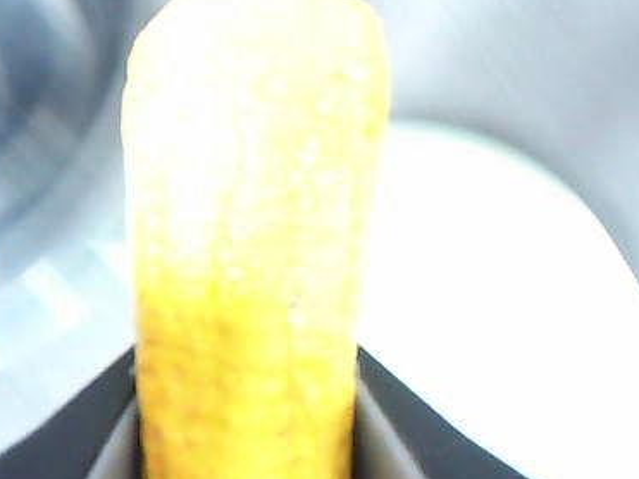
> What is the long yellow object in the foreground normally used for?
Eating as food
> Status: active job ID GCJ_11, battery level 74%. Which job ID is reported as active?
The active job ID is GCJ_11.
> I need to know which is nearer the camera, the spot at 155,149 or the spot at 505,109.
the spot at 155,149
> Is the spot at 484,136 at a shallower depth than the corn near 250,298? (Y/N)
N
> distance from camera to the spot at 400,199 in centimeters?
34.2 centimeters
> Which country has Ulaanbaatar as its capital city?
Ulaanbaatar is the capital city of Mongolia.
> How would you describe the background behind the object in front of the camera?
A blurry, pale grey-blue surface
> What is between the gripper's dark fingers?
A yellow corn cob
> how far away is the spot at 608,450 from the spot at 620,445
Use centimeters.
0.6 centimeters
